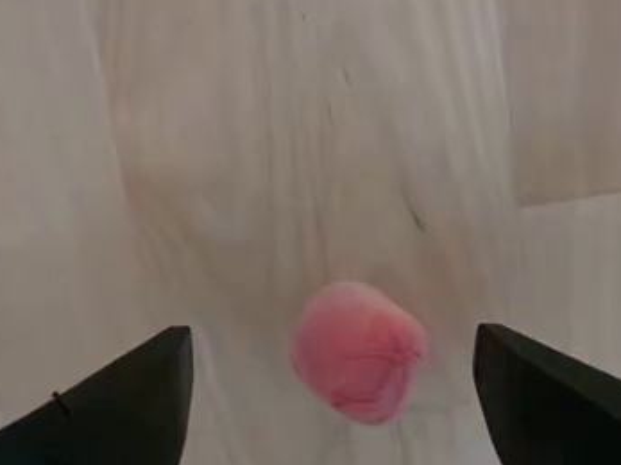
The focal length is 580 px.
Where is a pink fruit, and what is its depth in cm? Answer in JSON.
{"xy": [358, 351], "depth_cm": 12.1}
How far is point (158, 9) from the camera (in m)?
0.139
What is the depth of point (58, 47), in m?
0.143
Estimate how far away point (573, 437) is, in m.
0.075
